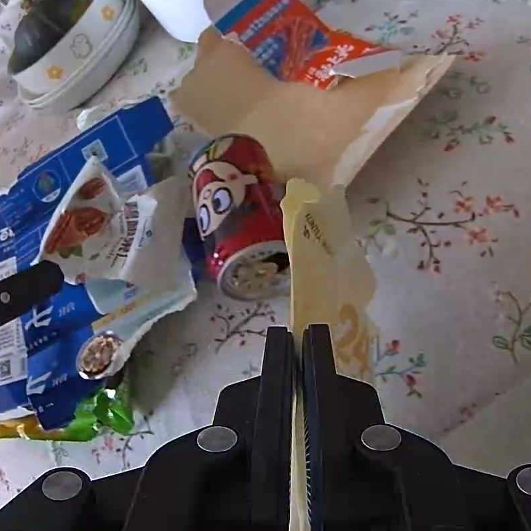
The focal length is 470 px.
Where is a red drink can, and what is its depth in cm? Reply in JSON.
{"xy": [237, 191], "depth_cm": 24.7}
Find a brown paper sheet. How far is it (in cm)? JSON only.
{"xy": [319, 137], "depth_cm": 30.0}
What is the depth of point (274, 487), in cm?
6.7
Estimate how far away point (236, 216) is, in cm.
23.7
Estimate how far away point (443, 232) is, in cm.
23.7
